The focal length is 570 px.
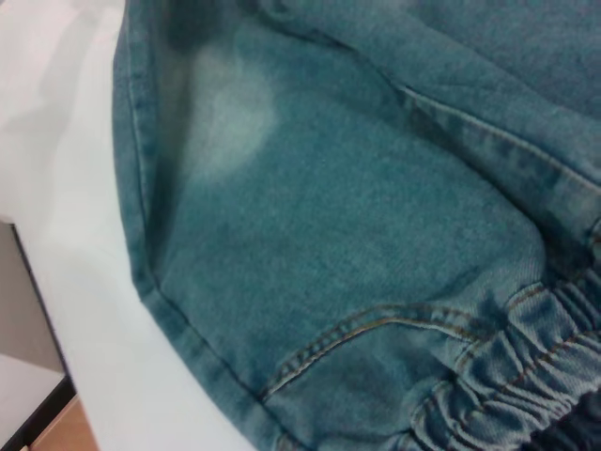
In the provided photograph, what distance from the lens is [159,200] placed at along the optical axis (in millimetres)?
359

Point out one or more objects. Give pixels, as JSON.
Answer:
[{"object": "waist", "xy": [525, 375]}]

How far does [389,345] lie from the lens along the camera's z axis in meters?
0.250
